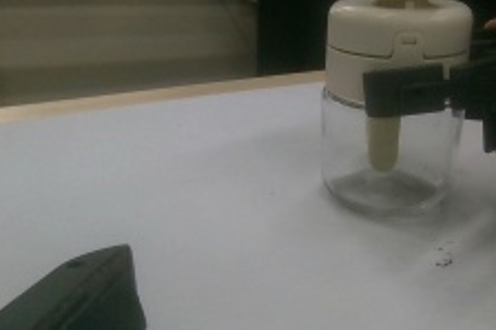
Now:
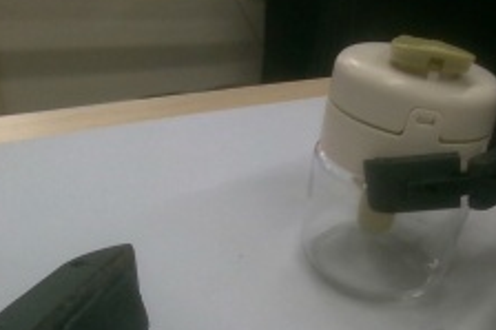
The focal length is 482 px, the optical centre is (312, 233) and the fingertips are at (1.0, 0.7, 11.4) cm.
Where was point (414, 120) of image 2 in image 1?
[399, 43]
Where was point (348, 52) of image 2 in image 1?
[338, 3]
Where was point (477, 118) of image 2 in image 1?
[453, 35]
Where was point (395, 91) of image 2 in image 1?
[380, 22]
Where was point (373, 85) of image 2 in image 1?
[361, 21]
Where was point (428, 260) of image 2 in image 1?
[431, 179]
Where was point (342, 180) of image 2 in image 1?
[349, 111]
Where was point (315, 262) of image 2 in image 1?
[335, 189]
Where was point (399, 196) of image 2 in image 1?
[394, 100]
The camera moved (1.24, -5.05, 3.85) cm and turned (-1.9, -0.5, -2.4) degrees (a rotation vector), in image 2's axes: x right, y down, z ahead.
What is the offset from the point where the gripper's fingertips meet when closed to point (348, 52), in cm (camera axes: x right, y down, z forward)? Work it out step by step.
Same point in image 1: (338, 3)
Lens distortion: small
With the camera's turn undone = (338, 3) rotated by (1.9, 0.5, 2.4) degrees = (353, -16)
Shift in y = -16 - 52 = -68 px
Pixels from centre = -16 - 233 = -249 px
Depth = (focal length * move down - pixels from centre * move ahead) / shift = (482 * (-5.05) - (-249) * 3.85) / (-68) = (-2434.1 - (-958.65)) / (-68) = -1475.45 / (-68) = 21.7 cm
Right of the camera = (x - centre x) * depth / focal length = (348 - 312) * 21.7 / 482 = 1.6 cm
Down from the camera = (y - centre y) * depth / focal length = (52 - 233) * 21.7 / 482 = -8.1 cm
Offset = (right, down, depth) - fingertips = (1.6, -8.1, 21.7) - (1.0, 0.7, 11.4) = (0.6, -8.8, 10.3) cm
If I closed now, would that point be between the fingertips? no
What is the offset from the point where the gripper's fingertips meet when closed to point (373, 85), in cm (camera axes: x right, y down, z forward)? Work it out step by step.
Same point in image 1: (361, 21)
Lens distortion: small
With the camera's turn undone = (361, 21) rotated by (1.9, 0.5, 2.4) degrees = (375, 4)
Shift in y = 4 - 85 = -81 px
Pixels from centre = 4 - 233 = -229 px
Depth = (focal length * move down - pixels from centre * move ahead) / shift = (482 * (-5.05) - (-229) * 3.85) / (-81) = (-2434.1 - (-881.65)) / (-81) = -1552.45 / (-81) = 19.2 cm
Right of the camera = (x - centre x) * depth / focal length = (373 - 312) * 19.2 / 482 = 2.4 cm
Down from the camera = (y - centre y) * depth / focal length = (85 - 233) * 19.2 / 482 = -5.9 cm
Offset = (right, down, depth) - fingertips = (2.4, -5.9, 19.2) - (1.0, 0.7, 11.4) = (1.4, -6.6, 7.8) cm
If I closed now, would that point be between the fingertips? no
